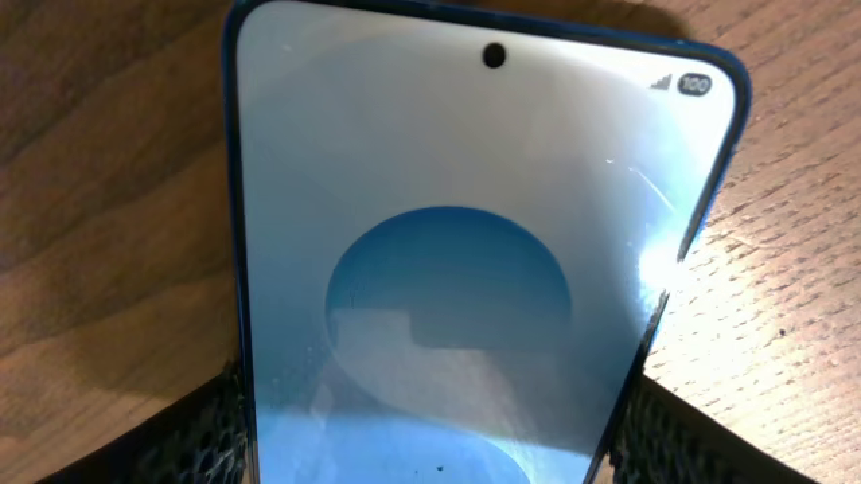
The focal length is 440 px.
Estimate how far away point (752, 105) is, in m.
0.072
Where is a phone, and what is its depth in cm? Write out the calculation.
Location: (482, 152)
Edge pixels: (236, 242), (690, 242)
Size in the image = 690 − 236 = 454 px
Physical size ≈ 7.7 cm
Distance from the camera = focal length × physical size ÷ size in the image = 440 × 7.7 ÷ 454 = 7.5 cm
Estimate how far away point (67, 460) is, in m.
0.110
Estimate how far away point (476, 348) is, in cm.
8.3
